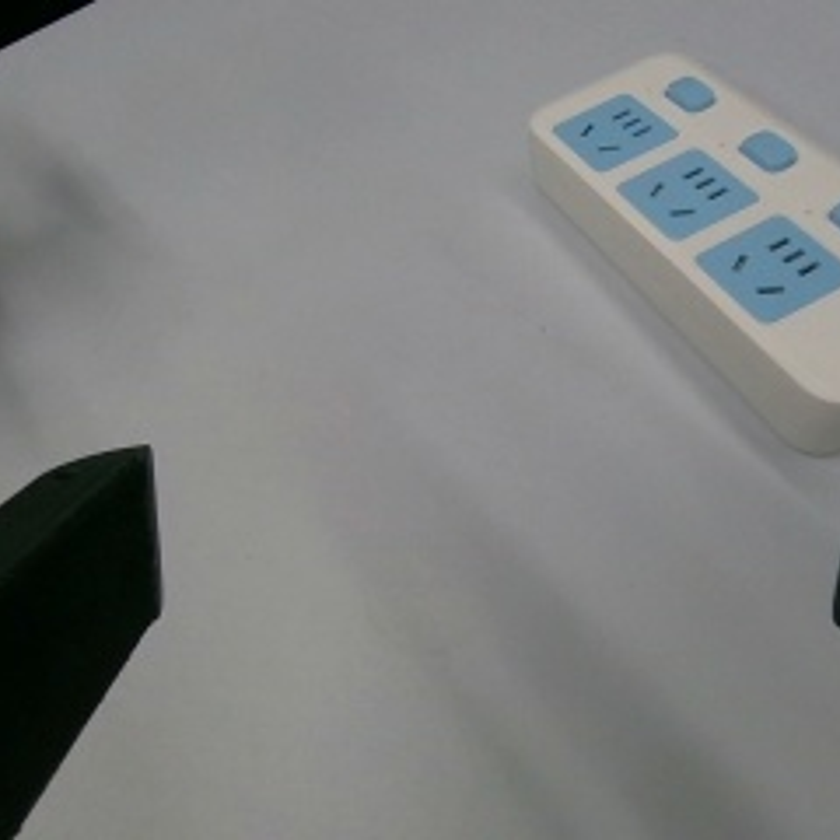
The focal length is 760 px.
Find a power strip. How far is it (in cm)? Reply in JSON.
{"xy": [768, 257], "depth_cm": 23.1}
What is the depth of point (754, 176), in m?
0.250
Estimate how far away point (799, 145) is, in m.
0.255
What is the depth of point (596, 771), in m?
0.190
